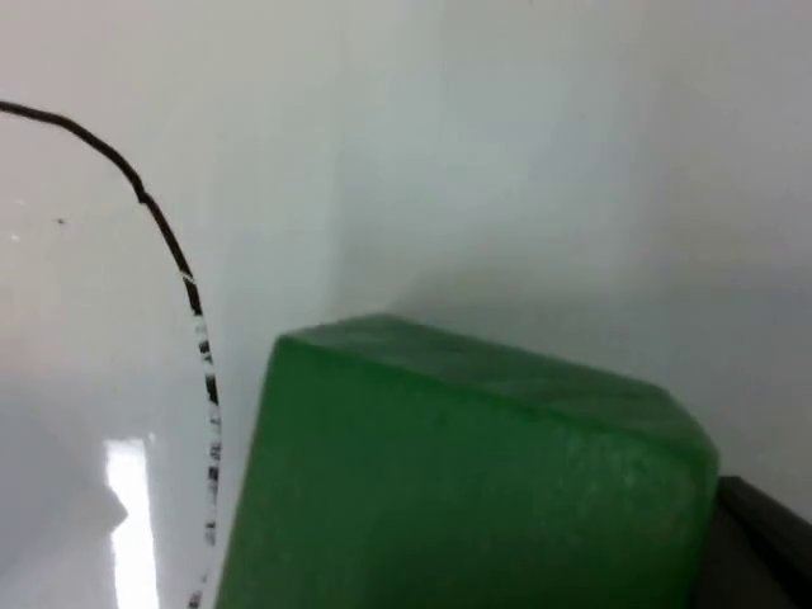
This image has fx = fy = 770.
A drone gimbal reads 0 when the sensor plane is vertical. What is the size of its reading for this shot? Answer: 78°.
